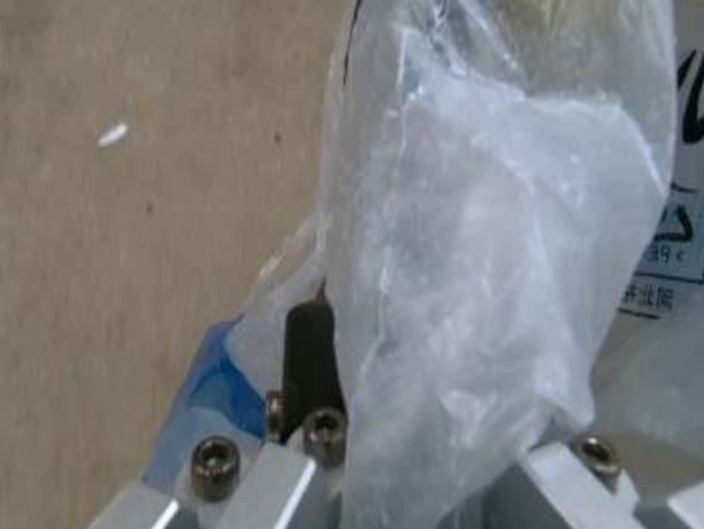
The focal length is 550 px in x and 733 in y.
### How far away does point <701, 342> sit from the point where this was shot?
8.6 in, roughly.

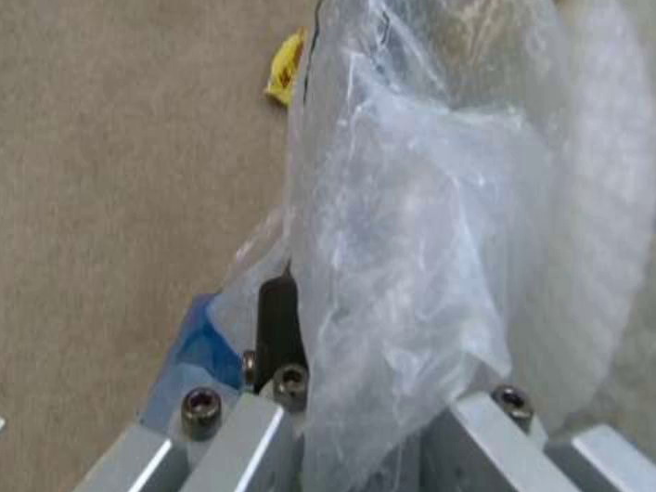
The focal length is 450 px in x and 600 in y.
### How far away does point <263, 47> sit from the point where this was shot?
22.4 in, roughly.

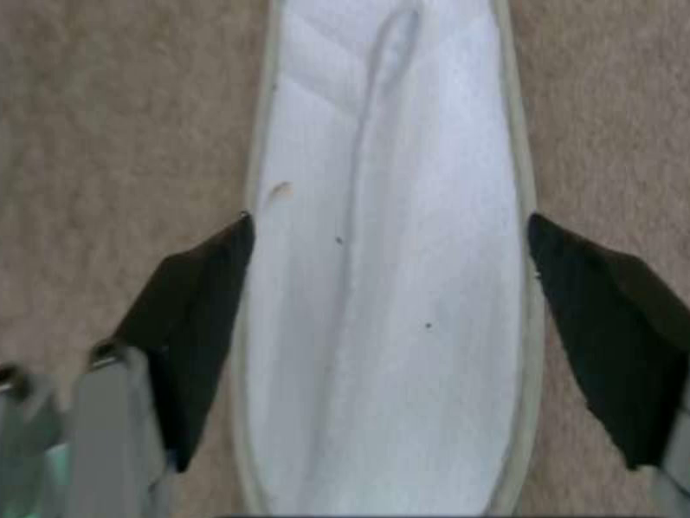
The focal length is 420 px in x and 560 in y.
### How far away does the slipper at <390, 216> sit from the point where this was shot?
6.2 in, roughly.

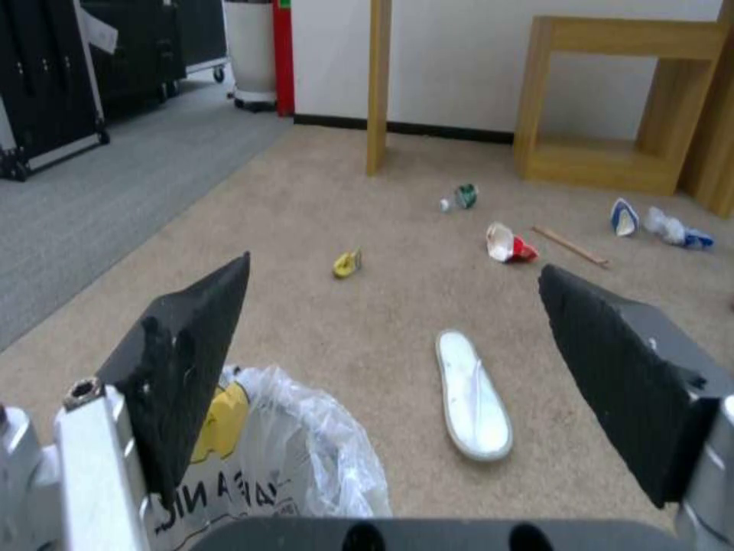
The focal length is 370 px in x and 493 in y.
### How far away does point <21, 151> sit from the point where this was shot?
55.2 in, roughly.

